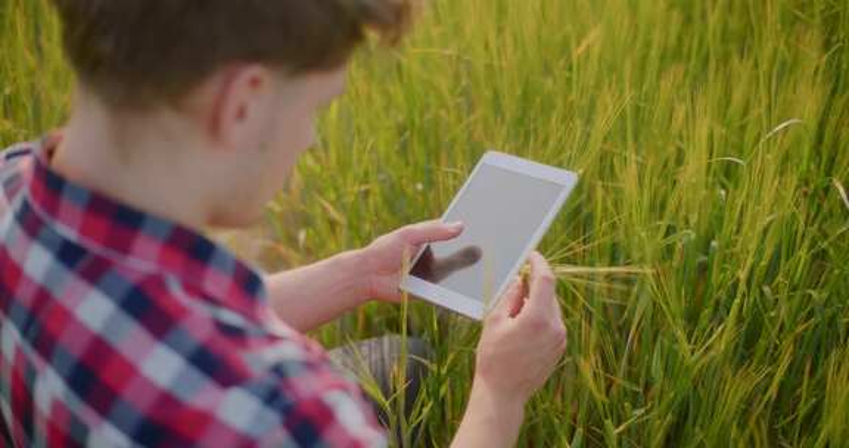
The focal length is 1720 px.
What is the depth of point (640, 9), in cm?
245.8
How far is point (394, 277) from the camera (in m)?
1.904
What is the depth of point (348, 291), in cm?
188.5
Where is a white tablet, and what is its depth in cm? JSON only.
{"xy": [490, 233], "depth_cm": 189.5}
